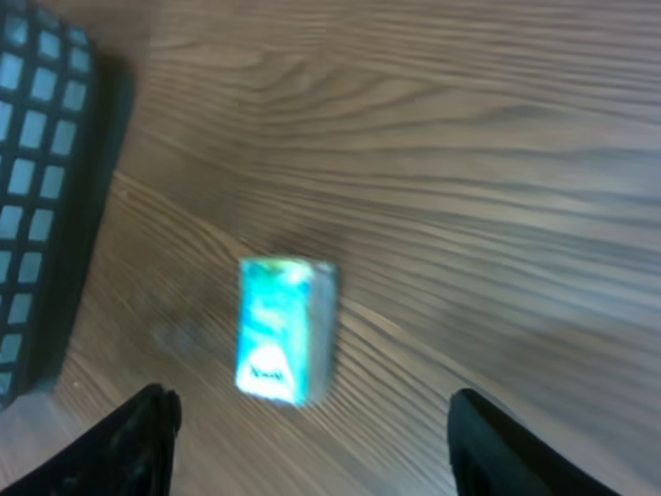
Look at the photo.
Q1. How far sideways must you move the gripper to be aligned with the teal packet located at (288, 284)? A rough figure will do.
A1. 0.02 m left

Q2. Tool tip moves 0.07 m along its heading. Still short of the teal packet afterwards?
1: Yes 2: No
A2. 1: Yes

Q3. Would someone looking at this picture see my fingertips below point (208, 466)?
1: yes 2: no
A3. 2: no

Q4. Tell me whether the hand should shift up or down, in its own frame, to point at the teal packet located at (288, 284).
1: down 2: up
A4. 1: down

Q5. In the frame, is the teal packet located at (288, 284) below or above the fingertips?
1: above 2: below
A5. 1: above

